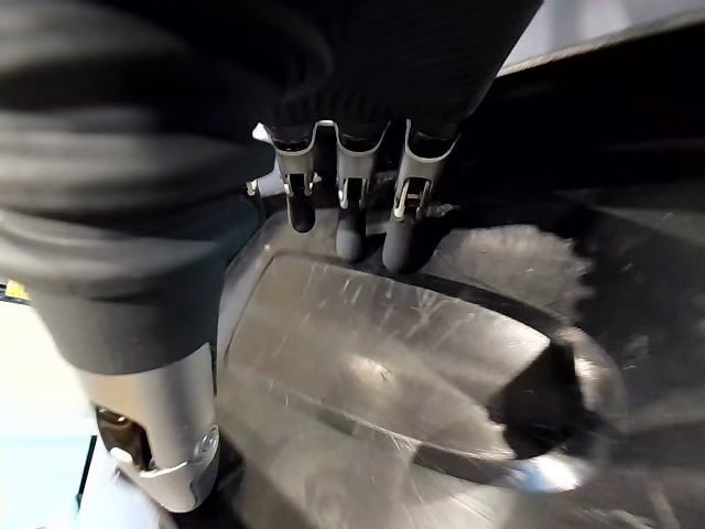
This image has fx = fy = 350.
Input: If I drew a straight line from the spot at pixel (483, 266) to the spot at pixel (367, 146), how long would it be, in millimetres? Return JSON.
Output: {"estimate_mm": 63}
Input: How far into the scene is the spot at pixel (642, 402), counting from the camera, in millimetres? Return JSON.
Output: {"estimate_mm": 91}
Input: From the camera, how far is the spot at pixel (370, 154), in millimetres? Return JSON.
Output: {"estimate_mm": 137}
Input: Compute the depth of the spot at pixel (541, 453) in camera coordinates. Give it in millimetres. Return JSON.
Output: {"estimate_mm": 100}
Input: How far is the spot at pixel (346, 474) from me, looking through this camera, in millimetres? Return JSON.
Output: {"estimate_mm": 131}
Input: Would you say the spot at pixel (483, 266) lies more than 69 mm from where the camera is? Return JSON.
Output: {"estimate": true}
Input: how far away is the spot at pixel (500, 237) from the camera in this shot
Give it in millimetres. Return JSON.
Output: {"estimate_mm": 128}
Input: distance camera the spot at pixel (367, 146)
Give it in millimetres. Return JSON.
Output: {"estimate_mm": 133}
